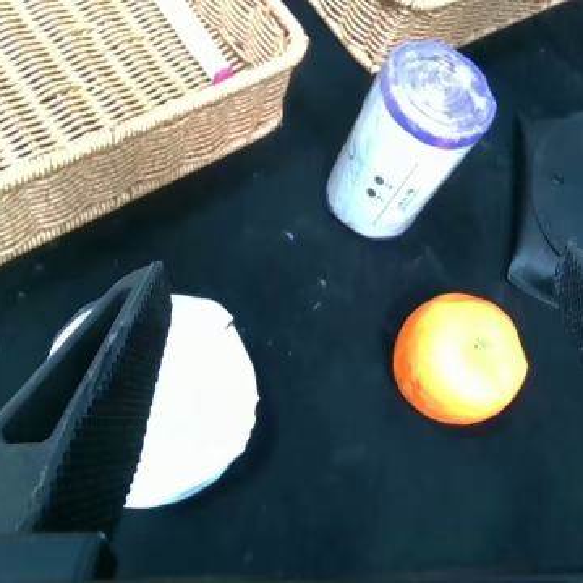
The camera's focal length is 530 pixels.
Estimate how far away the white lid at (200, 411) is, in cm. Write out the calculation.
Real size ~ 9.4 cm
Opposite edges: (181, 500), (224, 309)
Size in pixels = sqrt((224 - 181)**2 + (500 - 309)**2) = 196 px
Distance from the camera = focal length * real size / size in pixels = 530 * 9.4 / 196 = 25.4 cm
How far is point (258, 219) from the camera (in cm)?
33.4
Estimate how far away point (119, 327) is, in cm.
9.8
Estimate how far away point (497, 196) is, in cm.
39.8
